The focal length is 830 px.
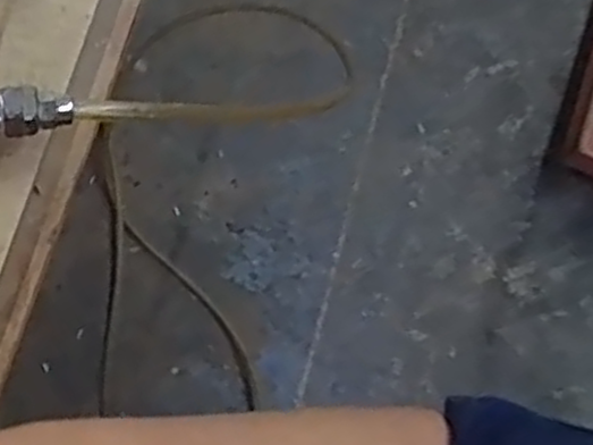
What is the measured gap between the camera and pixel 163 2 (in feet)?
3.50

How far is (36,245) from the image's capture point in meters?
0.35

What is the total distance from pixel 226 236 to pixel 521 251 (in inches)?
13.84

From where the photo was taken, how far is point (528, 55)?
115.8 cm

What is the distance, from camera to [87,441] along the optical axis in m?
0.28

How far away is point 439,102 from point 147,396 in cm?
51.2

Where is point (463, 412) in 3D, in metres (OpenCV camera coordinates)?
(0.059, 0.072, 0.358)

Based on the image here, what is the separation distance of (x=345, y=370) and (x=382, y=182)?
233 millimetres

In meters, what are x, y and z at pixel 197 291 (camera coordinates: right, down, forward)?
(-0.122, 0.083, 1.015)

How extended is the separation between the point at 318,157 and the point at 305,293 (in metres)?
0.17

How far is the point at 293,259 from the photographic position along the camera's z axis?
3.465ft

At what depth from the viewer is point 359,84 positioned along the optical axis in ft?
3.63

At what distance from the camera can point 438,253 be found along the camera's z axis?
1.10 m

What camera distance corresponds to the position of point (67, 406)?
3.143 feet

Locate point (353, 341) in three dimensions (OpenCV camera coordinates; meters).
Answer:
(0.056, 0.138, 1.052)

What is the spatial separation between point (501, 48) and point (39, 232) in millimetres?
900

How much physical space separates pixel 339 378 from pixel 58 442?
0.80 meters

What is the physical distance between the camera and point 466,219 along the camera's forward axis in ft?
3.65
